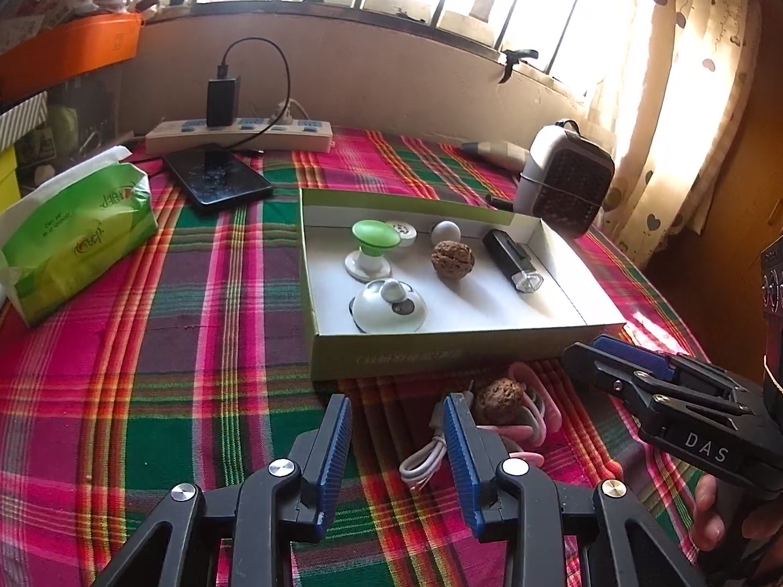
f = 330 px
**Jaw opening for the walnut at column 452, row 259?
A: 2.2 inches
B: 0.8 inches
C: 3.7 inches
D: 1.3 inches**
D

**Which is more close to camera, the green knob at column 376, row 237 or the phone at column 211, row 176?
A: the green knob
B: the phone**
A

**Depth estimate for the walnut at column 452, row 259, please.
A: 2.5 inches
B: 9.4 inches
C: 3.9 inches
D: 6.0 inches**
B

